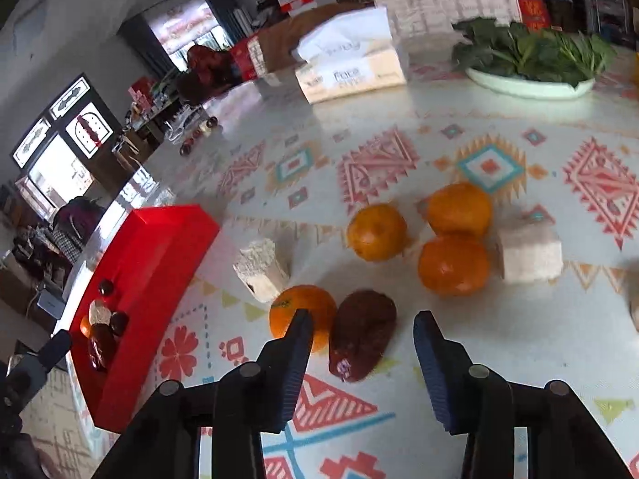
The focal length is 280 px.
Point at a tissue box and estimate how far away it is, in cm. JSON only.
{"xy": [336, 77], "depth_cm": 31.2}
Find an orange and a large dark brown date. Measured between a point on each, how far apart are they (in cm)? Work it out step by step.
Orange: at (453, 261), depth: about 11.7 cm
Large dark brown date: at (364, 327), depth: about 11.8 cm
Difference in the image plane: about 4.8 cm
Depth difference = 11.8 - 11.7 = 0.1 cm
Total distance = sqrt(difference in the image plane^2 + depth difference^2) = sqrt(4.8^2 + 0.1^2) = 4.8 cm
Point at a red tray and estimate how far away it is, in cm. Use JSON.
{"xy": [153, 257], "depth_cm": 27.2}
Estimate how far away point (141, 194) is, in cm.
47.3
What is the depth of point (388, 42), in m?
0.277
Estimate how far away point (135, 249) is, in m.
0.310
